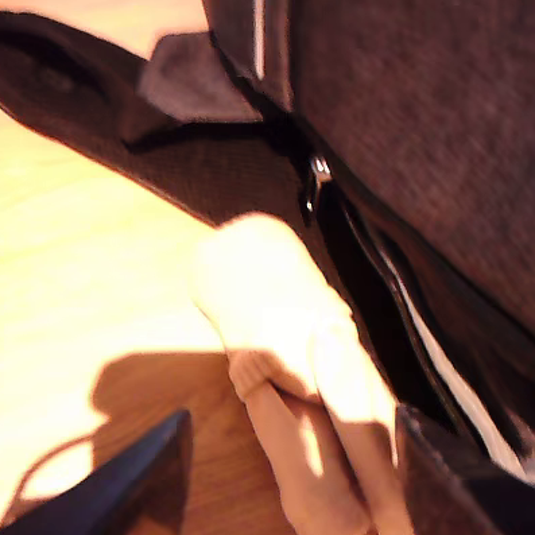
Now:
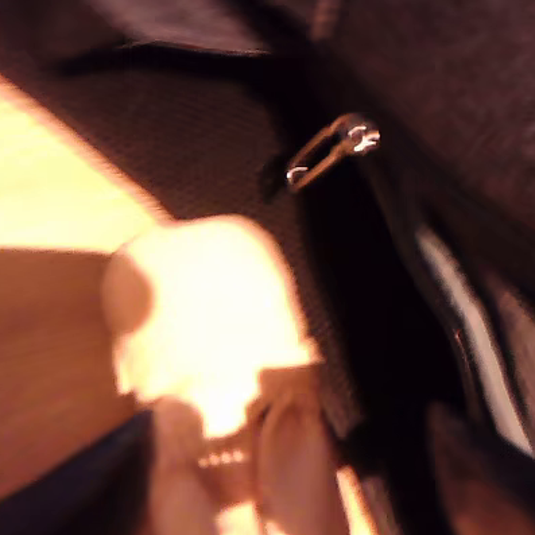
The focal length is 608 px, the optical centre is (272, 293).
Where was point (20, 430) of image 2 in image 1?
[135, 381]
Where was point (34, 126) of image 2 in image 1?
[129, 182]
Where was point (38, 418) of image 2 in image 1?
[146, 373]
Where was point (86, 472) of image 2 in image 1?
on the gripper
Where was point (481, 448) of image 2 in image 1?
on the gripper
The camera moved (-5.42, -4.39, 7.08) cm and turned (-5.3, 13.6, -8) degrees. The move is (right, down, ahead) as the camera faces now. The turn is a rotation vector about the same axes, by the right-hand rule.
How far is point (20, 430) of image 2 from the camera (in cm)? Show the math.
In image 1: (135, 381)
Lens distortion: small
Corrected for the turn = (135, 381) rotated by (5.3, -13.6, 8) degrees = (-34, 297)
Disparity in y = 297 − 430 = -133 px
Pixels from centre = 297 − 293 = 4 px
Depth = (focal length × move down − pixels from centre × move ahead) ÷ disparity = (608 × (-4.39) − 4 × 7.08) ÷ (-133) = (-2669.12 − 28.32) ÷ (-133) = -2697.44 ÷ (-133) = 20.3 cm
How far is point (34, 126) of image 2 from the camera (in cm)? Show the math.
In image 1: (129, 182)
Lens distortion: small
Corrected for the turn = (129, 182) rotated by (5.3, -13.6, 8) degrees = (-17, 78)
Disparity in x = -17 − 34 = -51 px
Pixels from centre = -17 − 272 = -289 px
Depth = (focal length × move right − pixels from centre × move ahead) ÷ disparity = (608 × (-5.42) − (-289) × 7.08) ÷ (-51) = (-3295.36 − (-2046.12)) ÷ (-51) = -1249.24 ÷ (-51) = 24.5 cm
